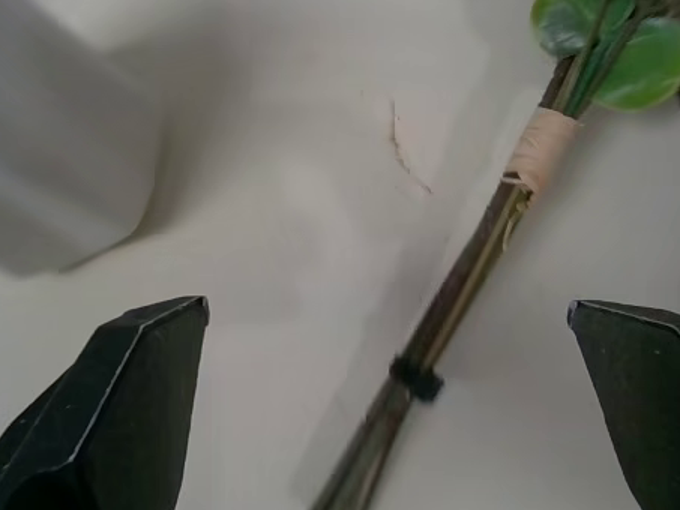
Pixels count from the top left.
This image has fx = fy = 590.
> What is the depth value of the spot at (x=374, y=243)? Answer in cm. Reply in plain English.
The spot at (x=374, y=243) lies at roughly 17.6 centimeters from the camera.
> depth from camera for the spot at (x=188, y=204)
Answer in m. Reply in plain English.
The spot at (x=188, y=204) has a depth from the camera of 0.193 meters.
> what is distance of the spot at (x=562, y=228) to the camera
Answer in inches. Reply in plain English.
The spot at (x=562, y=228) sits 6.5 inches from the camera.
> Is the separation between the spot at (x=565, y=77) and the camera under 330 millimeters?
yes
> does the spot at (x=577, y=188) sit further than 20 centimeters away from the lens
no
